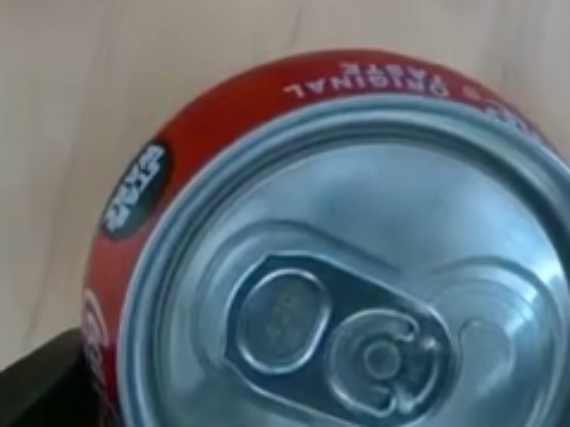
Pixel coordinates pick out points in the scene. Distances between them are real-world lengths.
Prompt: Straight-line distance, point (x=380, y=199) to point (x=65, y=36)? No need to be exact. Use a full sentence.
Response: Point (x=65, y=36) lies at a distance from point (x=380, y=199) of about 12 centimeters.

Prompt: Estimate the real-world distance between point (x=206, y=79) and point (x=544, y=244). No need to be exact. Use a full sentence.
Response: Measured point to point, point (x=206, y=79) and point (x=544, y=244) are 12 centimeters apart.

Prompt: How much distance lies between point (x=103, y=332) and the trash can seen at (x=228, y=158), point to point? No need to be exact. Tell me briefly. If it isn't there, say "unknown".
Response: unknown

